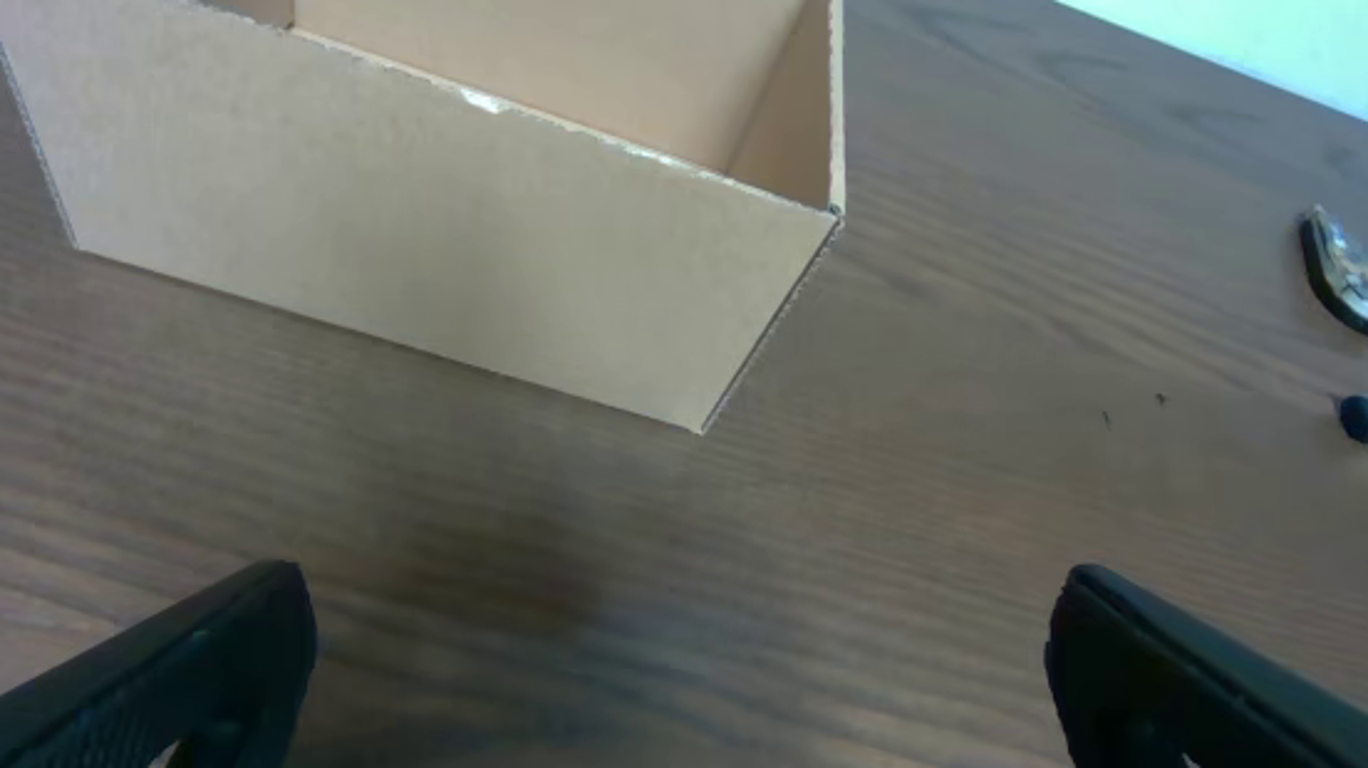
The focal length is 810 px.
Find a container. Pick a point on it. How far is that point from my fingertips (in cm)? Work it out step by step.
Where the fingertips would meet: pixel (667, 608), depth ≈ 9.5 cm
Container: pixel (422, 199), depth ≈ 19.4 cm
Forward = object depth − fingertip depth = 19.4 − 9.5 = 9.9 cm
Right of the fingertips ≈ -6.0 cm
Down from the fingertips ≈ -6.4 cm
Distance = √(forward² + right² + down²) = √(9.9² + (-6.0)² + (-6.4)²) = 13.2 cm
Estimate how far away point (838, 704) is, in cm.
21.9
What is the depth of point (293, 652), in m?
0.093
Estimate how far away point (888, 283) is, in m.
0.332
